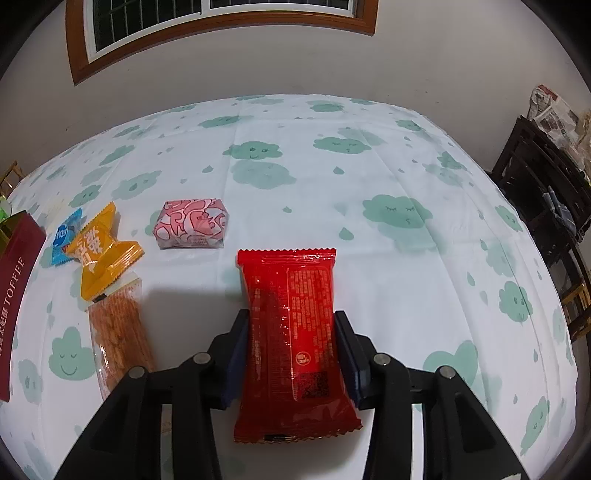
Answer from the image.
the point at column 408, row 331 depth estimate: 4.9 inches
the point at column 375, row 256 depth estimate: 6.2 inches
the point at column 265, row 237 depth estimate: 6.4 inches
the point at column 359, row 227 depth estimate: 6.8 inches
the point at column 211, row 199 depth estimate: 6.0 inches
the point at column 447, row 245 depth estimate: 6.5 inches
